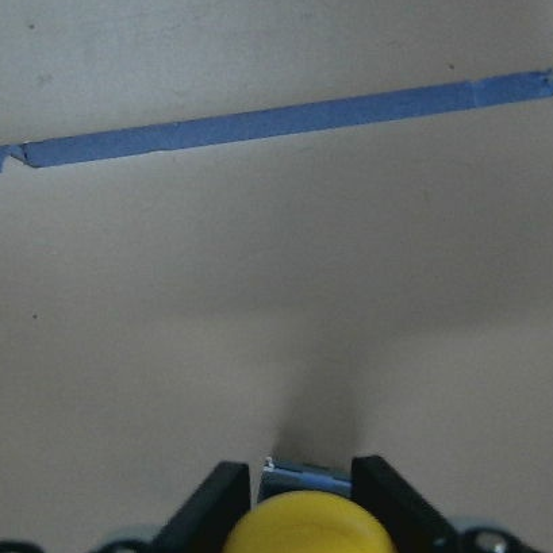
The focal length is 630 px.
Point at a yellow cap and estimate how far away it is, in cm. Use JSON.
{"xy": [307, 538], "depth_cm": 11.7}
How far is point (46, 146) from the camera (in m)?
0.227
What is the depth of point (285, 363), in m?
0.208
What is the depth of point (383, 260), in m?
0.209
